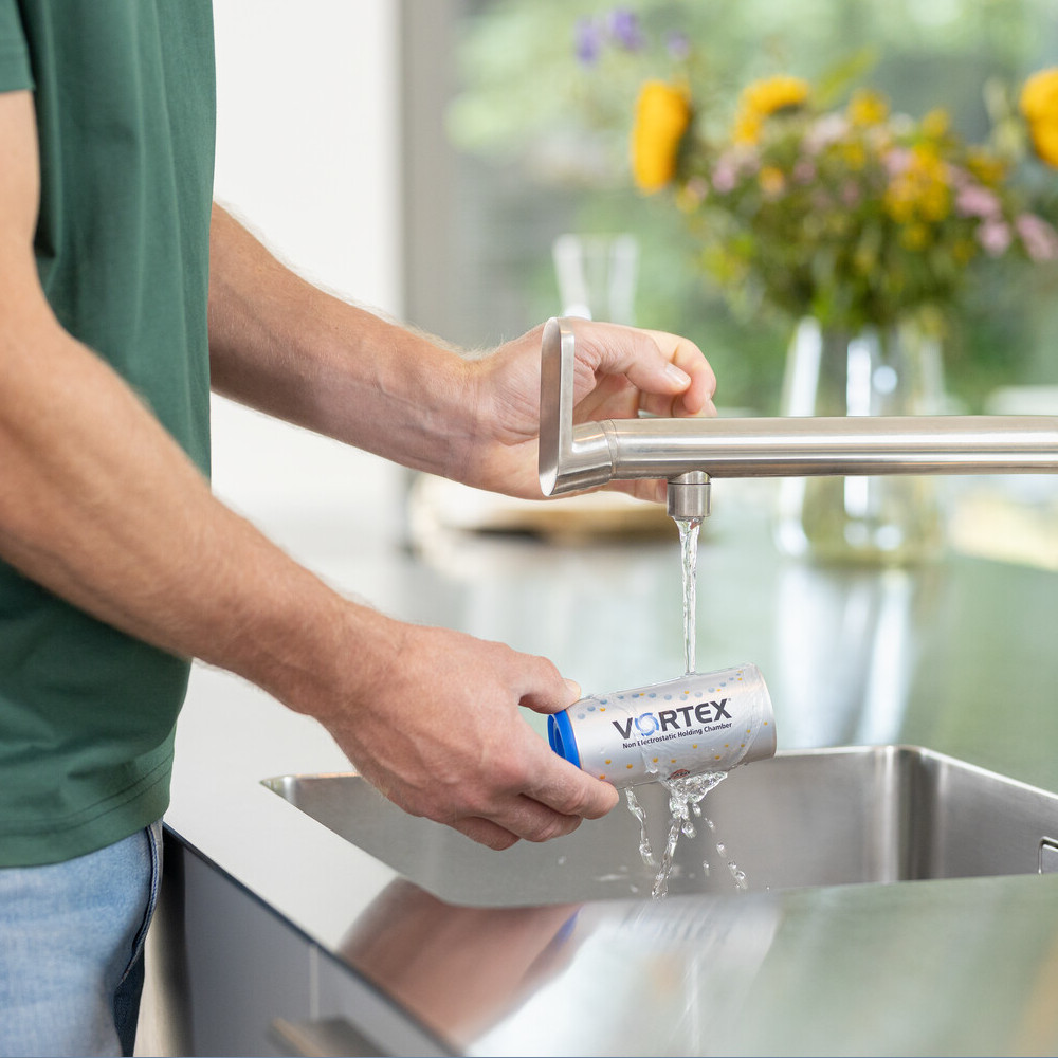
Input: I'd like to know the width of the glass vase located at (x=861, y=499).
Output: ~0.5 ft.
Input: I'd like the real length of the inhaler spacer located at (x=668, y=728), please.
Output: ~0.4 ft.
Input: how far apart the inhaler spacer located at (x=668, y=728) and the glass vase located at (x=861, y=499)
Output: ~3.0 ft.
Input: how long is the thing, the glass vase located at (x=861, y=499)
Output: ~0.7 ft.
